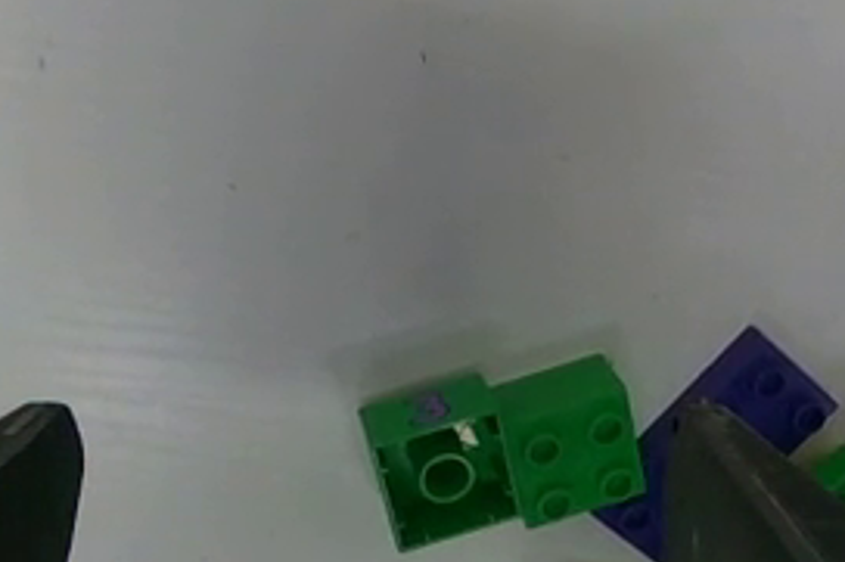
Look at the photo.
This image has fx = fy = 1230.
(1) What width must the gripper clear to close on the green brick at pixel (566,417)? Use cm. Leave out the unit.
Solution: 3.1
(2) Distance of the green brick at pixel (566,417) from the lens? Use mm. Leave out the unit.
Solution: 290
